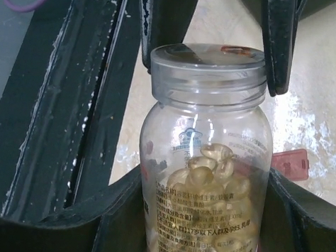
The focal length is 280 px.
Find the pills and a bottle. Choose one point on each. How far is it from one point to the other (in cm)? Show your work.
Pills: at (212, 241), depth ≈ 9.8 cm
Bottle: at (188, 141), depth ≈ 9.2 cm
Offset across the image ≈ 3.6 cm
Depth offset = 9.8 - 9.2 = 0.6 cm
Total distance = √(offset across the image² + depth offset²) = √(3.6² + 0.6²) = 3.6 cm
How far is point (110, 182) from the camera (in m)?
0.293
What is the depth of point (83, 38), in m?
0.348
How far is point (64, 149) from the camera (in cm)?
30.5
